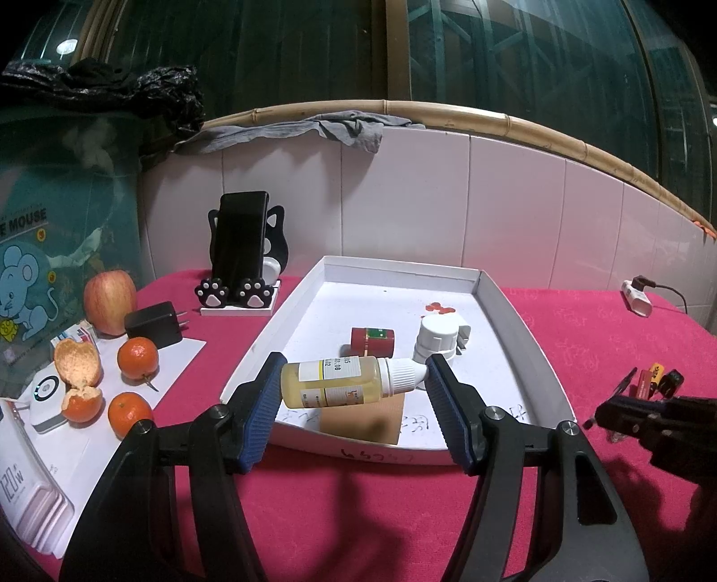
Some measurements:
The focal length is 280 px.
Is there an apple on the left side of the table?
Yes, there is.
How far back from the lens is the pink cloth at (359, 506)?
13.0 cm.
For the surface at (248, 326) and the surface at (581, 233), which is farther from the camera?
The surface at (581, 233).
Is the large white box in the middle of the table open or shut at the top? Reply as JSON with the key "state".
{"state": "open"}
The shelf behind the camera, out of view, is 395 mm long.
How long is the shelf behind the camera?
The shelf behind the camera is 395 mm long.
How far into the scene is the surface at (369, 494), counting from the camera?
13.9 cm.
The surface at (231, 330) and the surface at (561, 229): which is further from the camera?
The surface at (561, 229).
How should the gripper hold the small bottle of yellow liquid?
Gently, without squeezing hard.
